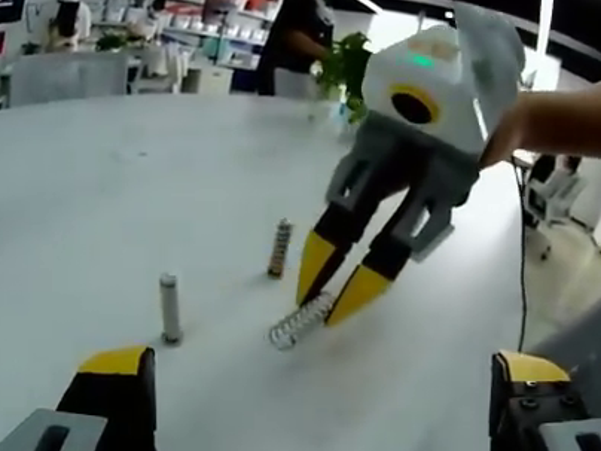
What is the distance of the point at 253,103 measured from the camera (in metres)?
1.185

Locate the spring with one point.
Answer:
(302, 319)

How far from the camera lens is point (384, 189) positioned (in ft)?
0.647

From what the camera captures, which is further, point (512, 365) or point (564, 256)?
point (564, 256)

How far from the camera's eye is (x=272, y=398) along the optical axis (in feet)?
0.592

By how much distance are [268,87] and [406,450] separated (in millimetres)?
1593

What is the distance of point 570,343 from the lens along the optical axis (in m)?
0.191

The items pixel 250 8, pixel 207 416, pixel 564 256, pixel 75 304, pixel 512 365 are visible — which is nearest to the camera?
pixel 512 365

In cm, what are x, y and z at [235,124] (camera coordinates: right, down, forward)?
(-17.4, -26.4, 79.1)

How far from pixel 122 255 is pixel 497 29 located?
328 millimetres

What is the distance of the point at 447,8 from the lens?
12.731ft

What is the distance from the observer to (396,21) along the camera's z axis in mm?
4585

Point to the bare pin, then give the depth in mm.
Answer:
[170,308], 182 mm

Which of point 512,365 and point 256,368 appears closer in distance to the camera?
point 512,365

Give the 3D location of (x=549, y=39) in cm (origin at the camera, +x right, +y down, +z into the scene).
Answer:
(376.7, -284.4, 305.3)

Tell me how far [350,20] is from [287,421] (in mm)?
6239

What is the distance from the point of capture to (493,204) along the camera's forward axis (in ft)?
2.205

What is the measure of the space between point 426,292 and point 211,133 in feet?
1.858

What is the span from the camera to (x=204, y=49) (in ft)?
11.947
